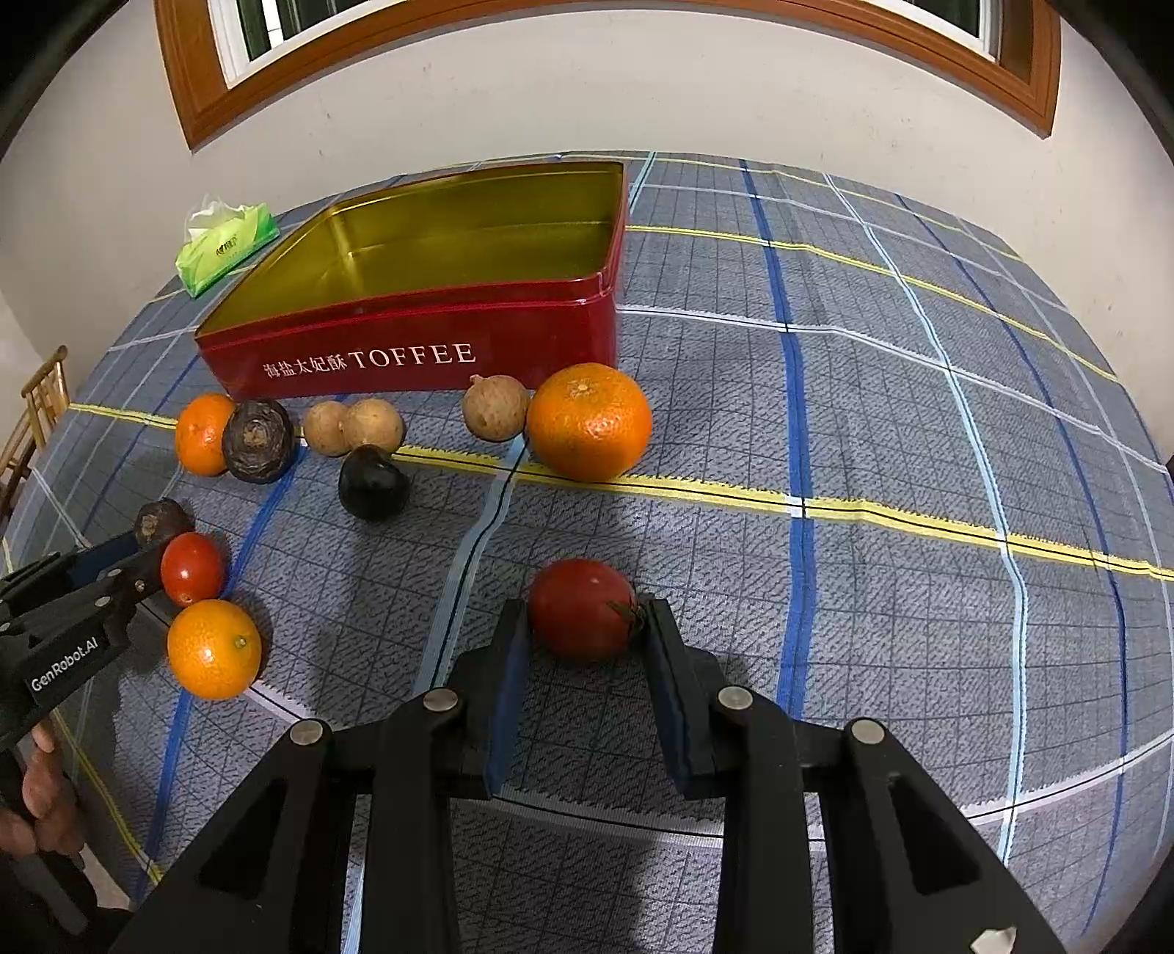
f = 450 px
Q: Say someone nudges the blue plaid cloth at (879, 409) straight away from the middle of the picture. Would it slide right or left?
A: Right.
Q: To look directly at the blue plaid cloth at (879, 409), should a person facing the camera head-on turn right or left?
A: Left.
